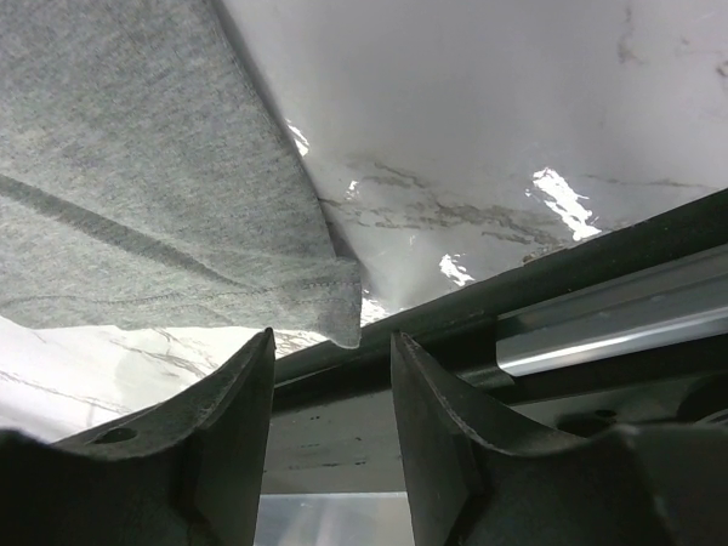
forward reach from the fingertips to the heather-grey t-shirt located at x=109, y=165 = 2 cm.
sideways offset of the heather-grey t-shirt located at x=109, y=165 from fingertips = 6 cm to the left.
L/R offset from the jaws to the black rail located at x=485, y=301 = 5 cm to the right.
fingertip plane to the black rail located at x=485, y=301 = 2 cm.
